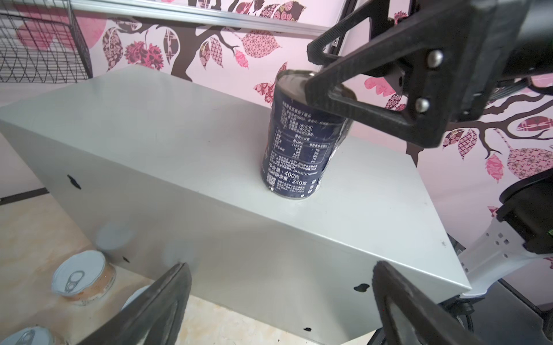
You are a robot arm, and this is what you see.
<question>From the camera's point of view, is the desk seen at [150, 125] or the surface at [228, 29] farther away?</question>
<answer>The surface at [228, 29] is deeper.</answer>
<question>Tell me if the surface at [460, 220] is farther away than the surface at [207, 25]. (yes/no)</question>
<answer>Yes.</answer>
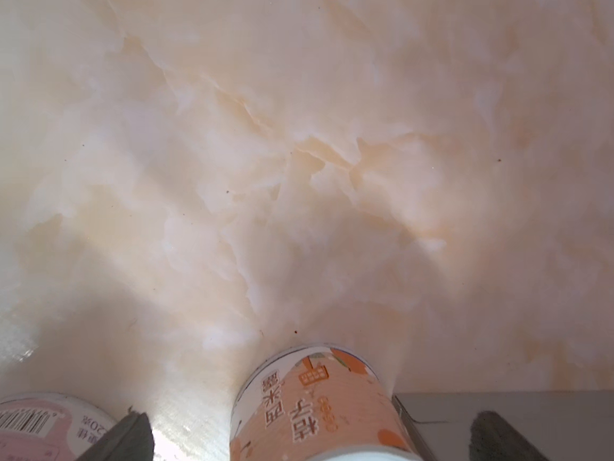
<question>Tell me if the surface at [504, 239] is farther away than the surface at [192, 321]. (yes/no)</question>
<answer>Yes.</answer>
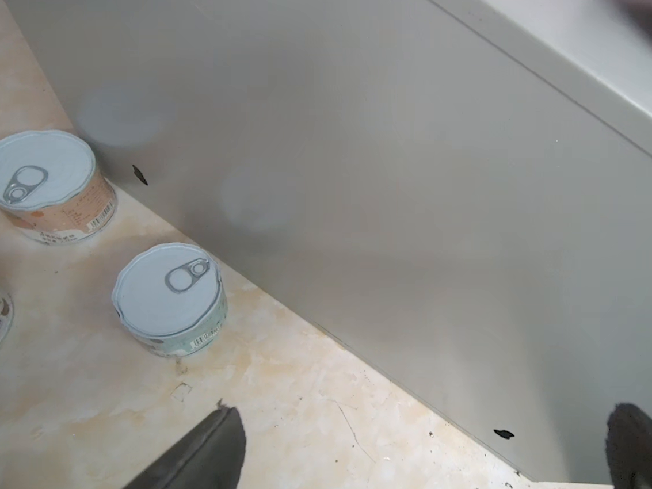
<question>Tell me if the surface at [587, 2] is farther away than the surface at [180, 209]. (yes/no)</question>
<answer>No.</answer>
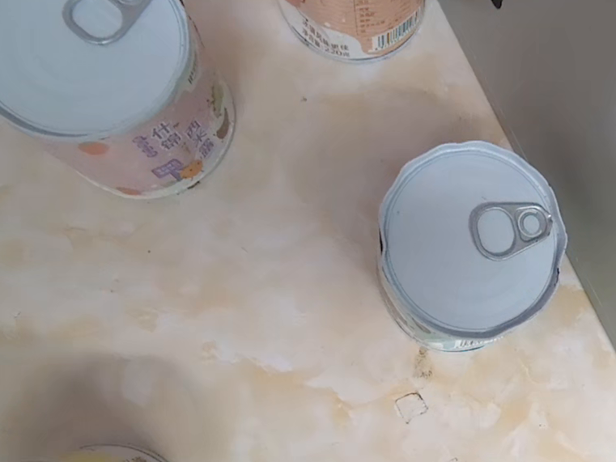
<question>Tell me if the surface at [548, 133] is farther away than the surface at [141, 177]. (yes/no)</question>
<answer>No.</answer>
